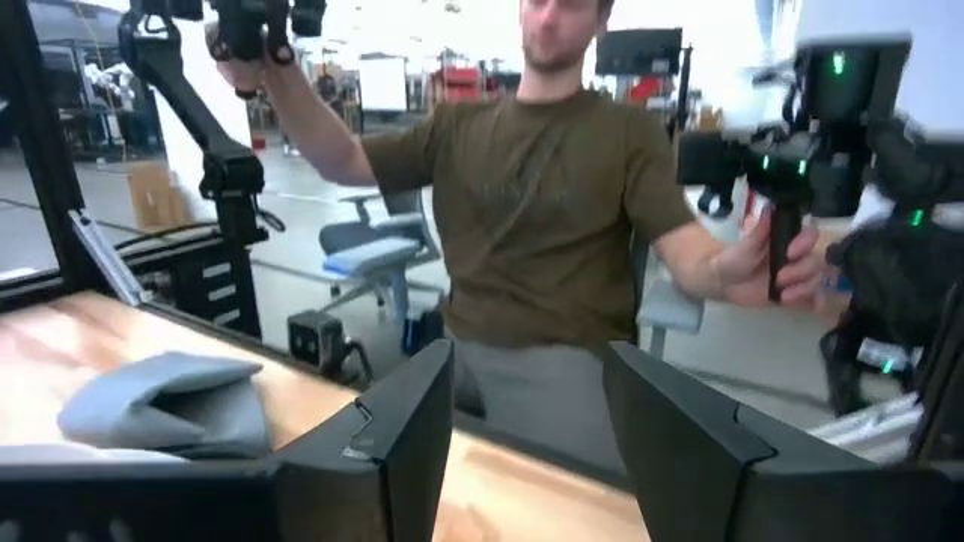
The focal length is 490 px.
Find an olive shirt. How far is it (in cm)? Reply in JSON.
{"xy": [550, 173], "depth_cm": 68.8}
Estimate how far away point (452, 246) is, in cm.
79.3
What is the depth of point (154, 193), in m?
3.122
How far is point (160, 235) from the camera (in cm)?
77.9
